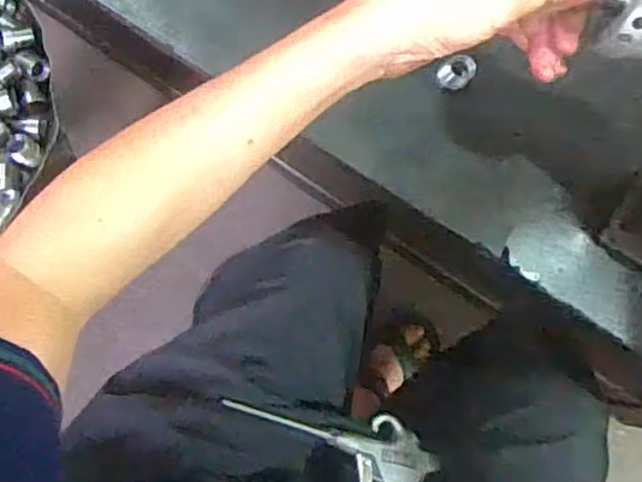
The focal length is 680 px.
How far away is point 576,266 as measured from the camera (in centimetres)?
49.5

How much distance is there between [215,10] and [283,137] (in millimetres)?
188

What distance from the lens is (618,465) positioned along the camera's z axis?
1130 mm

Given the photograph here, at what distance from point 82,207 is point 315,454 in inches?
13.45

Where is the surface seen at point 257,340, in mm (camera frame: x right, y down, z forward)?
(-56, 80, 582)

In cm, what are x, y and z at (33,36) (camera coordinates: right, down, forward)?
(-21.6, -15.3, 46.9)

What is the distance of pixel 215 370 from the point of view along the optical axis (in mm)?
565

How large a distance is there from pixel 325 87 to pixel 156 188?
3.69 inches

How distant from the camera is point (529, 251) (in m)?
0.491

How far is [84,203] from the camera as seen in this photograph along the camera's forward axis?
0.992 ft

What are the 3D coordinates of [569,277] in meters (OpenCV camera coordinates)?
(0.152, 0.019, 0.494)

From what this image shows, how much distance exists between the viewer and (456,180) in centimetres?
48.0

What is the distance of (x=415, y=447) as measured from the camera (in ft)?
1.931

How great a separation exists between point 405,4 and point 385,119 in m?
0.164

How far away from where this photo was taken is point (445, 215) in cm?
47.0

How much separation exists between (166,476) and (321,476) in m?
0.120

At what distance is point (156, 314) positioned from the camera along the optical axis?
1.008 m
